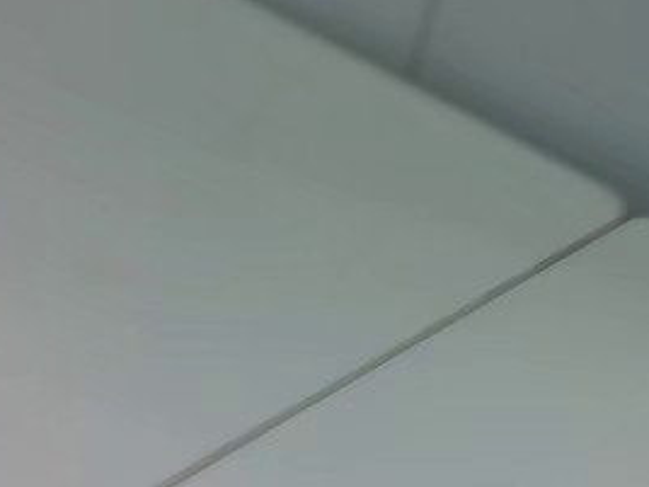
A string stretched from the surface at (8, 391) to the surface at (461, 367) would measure 8.1 in.
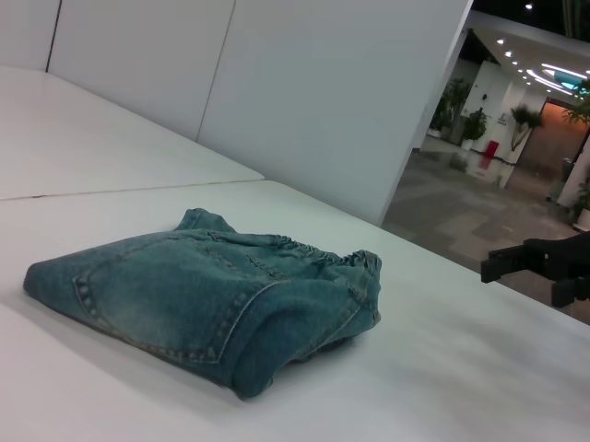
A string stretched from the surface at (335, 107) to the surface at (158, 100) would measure 14.5 in.
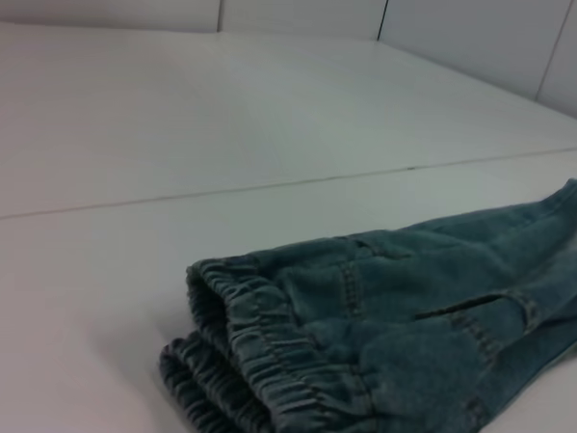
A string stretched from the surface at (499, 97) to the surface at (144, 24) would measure 23.3 in.
